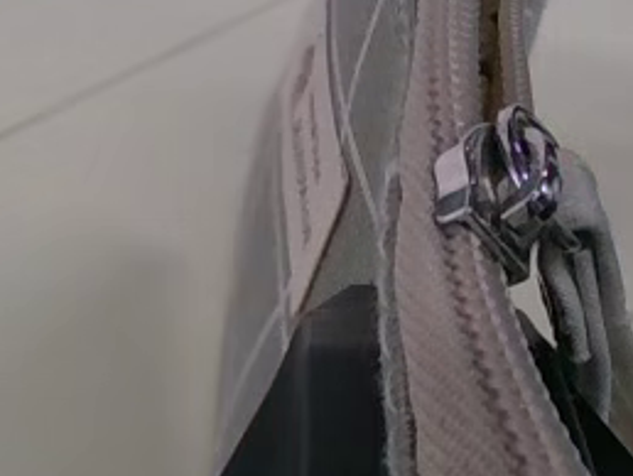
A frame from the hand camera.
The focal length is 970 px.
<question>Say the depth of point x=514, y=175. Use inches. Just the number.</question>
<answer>3.0</answer>
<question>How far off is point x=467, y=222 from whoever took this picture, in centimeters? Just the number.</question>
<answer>7.3</answer>
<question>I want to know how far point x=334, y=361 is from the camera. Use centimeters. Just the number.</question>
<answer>7.1</answer>
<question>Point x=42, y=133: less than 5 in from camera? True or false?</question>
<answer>false</answer>
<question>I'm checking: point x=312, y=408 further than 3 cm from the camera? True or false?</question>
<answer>true</answer>
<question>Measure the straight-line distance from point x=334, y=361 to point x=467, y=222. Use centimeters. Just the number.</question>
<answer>1.5</answer>
